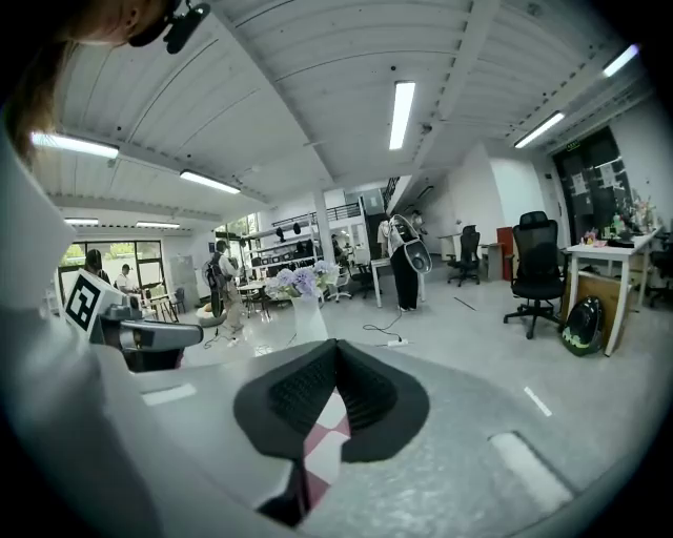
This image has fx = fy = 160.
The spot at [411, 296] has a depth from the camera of 2.07 m.
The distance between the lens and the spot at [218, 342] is 1.90 m.
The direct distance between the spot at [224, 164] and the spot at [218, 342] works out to 2.88 m.
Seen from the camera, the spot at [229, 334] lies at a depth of 2.13 m.
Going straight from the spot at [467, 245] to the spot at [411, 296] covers 1.55 m.
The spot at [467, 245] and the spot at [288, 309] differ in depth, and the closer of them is the spot at [467, 245].
